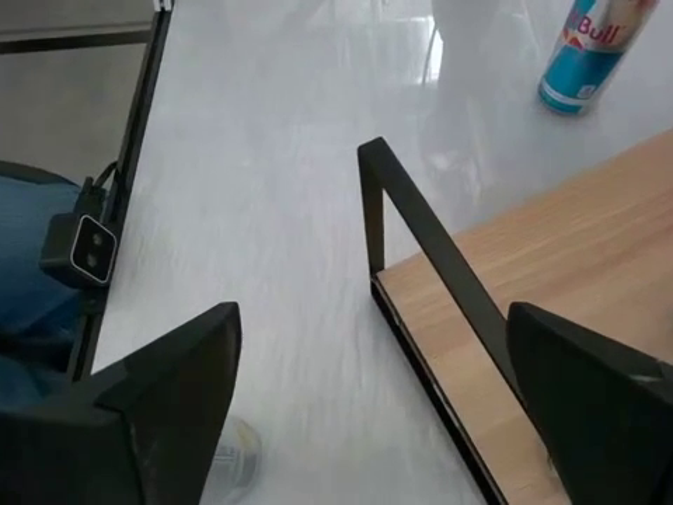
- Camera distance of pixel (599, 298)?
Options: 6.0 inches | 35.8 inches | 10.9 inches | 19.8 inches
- 10.9 inches
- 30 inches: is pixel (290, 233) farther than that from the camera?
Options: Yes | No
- No
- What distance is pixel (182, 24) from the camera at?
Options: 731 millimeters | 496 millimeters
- 496 millimeters
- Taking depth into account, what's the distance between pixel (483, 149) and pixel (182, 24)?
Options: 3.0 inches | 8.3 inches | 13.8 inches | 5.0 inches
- 13.8 inches
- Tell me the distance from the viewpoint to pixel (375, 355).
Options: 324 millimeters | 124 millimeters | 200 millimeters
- 324 millimeters
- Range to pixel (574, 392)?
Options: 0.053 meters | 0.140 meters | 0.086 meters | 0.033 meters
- 0.086 meters
